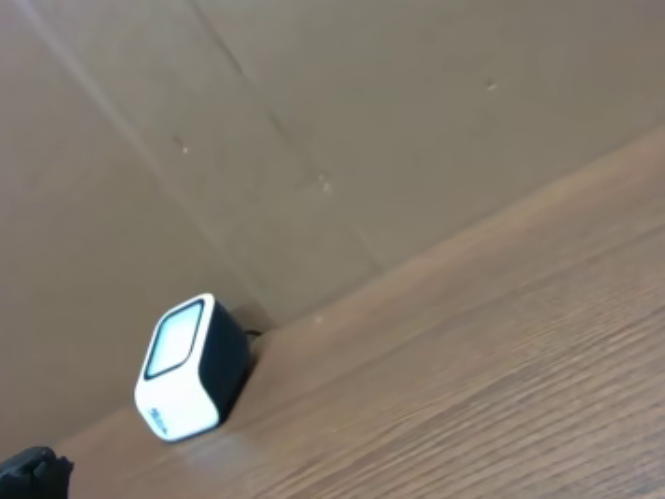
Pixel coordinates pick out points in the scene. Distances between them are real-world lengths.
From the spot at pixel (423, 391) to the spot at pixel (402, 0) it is 34.0 centimeters.
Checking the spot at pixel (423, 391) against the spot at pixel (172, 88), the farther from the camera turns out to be the spot at pixel (172, 88).
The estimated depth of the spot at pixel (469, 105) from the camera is 57.0 centimeters.
